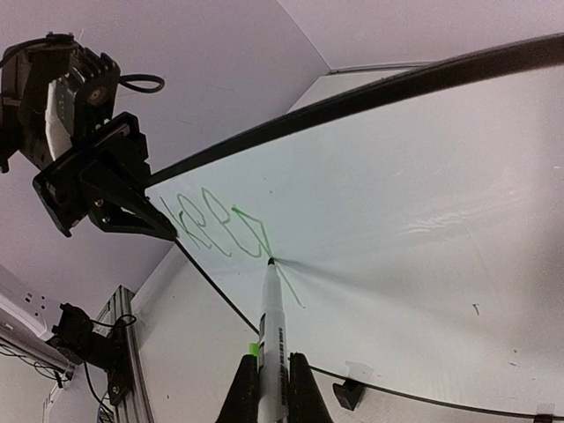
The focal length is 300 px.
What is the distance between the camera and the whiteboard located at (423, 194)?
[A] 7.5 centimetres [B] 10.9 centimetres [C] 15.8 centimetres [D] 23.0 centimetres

A

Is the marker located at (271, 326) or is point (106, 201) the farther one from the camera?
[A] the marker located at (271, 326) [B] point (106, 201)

B

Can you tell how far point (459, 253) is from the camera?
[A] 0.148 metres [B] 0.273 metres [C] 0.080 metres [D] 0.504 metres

C

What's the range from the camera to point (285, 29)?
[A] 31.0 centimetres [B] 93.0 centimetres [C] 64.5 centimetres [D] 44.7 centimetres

C

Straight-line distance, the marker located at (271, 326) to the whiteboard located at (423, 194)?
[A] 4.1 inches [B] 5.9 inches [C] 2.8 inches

C

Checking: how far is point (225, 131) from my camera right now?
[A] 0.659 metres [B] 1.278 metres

A

